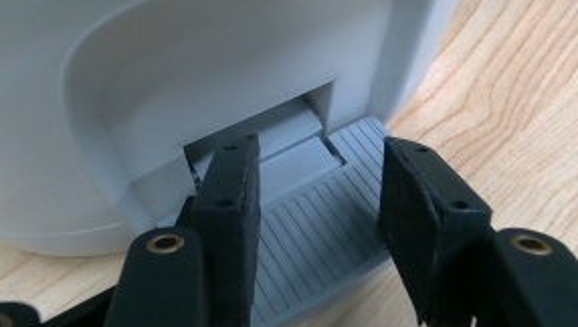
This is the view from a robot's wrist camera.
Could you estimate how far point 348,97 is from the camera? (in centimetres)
11.4cm
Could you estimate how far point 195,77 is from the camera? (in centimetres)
8.2cm
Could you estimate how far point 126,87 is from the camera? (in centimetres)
7.2cm
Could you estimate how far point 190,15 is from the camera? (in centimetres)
6.6cm
